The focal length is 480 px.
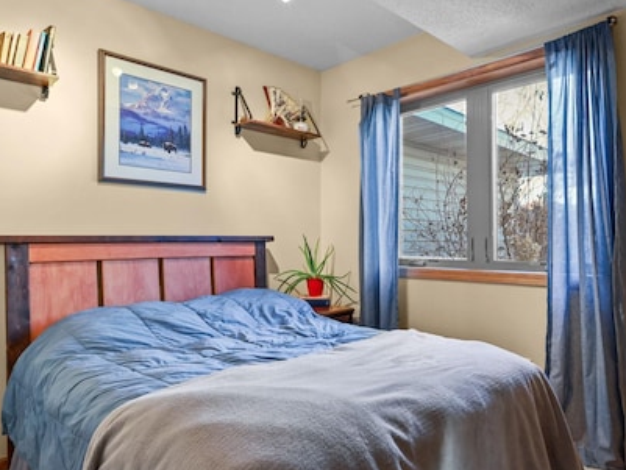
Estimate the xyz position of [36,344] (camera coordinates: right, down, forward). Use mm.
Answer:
(-1268, 512, 2414)

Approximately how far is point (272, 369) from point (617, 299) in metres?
1.69

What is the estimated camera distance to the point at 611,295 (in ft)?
7.17

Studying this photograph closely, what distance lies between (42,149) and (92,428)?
181cm

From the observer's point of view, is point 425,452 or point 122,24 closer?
point 425,452

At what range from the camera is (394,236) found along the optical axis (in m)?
3.29

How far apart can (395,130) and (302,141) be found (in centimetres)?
89

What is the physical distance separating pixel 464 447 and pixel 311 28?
2.81m

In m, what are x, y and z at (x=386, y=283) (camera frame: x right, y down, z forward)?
(0.52, 0.34, 3.29)

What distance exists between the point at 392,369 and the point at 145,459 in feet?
2.67

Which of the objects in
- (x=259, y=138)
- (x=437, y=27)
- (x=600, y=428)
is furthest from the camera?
(x=259, y=138)

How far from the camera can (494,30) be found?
257cm

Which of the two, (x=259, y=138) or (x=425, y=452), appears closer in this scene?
(x=425, y=452)

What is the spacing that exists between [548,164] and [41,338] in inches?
106

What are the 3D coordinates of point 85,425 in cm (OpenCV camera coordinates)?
(-68, 58, 155)

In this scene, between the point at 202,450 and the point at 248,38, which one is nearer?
the point at 202,450

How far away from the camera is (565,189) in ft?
7.83

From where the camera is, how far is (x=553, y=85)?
2.47m

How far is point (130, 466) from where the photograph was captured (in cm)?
125

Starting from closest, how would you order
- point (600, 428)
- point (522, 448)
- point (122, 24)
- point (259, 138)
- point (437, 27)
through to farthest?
point (522, 448) → point (600, 428) → point (437, 27) → point (122, 24) → point (259, 138)

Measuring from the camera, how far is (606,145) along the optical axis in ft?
7.30

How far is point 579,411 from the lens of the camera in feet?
7.47

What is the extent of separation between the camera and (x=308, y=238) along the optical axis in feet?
13.0
